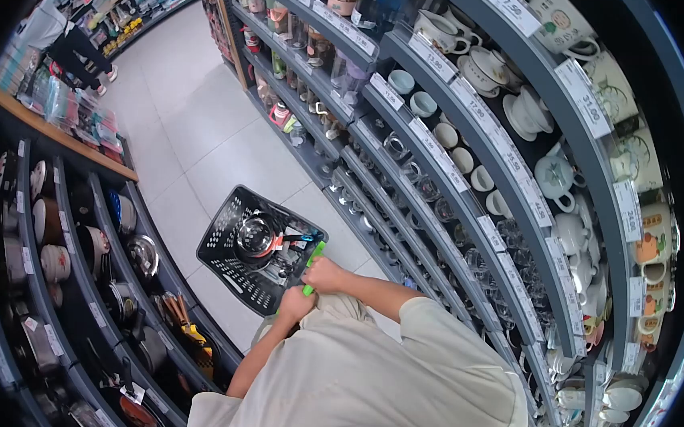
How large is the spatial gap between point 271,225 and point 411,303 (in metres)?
0.970

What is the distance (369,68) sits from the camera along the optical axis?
1.552ft

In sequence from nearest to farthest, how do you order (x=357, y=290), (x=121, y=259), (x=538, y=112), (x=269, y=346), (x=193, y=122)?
(x=538, y=112)
(x=269, y=346)
(x=357, y=290)
(x=121, y=259)
(x=193, y=122)

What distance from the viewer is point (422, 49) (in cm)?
33.0

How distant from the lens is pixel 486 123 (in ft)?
1.087

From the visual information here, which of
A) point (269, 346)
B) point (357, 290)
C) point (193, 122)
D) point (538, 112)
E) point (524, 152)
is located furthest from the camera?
point (193, 122)

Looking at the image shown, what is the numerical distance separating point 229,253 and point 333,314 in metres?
0.892

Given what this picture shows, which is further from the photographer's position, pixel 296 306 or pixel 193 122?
pixel 193 122

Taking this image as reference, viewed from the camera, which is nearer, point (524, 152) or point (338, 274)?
point (524, 152)

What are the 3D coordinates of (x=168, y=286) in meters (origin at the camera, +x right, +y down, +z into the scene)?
(-1.039, 0.429, 1.154)

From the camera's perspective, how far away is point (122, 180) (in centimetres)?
114.4

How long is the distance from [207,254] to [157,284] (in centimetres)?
63.0

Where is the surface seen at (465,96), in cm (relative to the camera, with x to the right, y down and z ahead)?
(20.2, -19.3, 33.2)

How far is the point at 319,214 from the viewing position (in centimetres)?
155.0

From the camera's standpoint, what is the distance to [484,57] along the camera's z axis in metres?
0.295

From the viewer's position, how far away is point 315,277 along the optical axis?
580mm

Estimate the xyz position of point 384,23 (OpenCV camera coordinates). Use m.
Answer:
(0.103, -0.462, 0.457)

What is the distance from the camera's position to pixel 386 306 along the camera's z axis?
43.2cm

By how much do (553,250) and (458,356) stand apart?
0.955 feet

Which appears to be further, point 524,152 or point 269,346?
point 269,346

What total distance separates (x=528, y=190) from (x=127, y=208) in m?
1.831

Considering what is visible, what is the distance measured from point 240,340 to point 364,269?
94.4cm

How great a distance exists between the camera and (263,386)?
26.5 cm
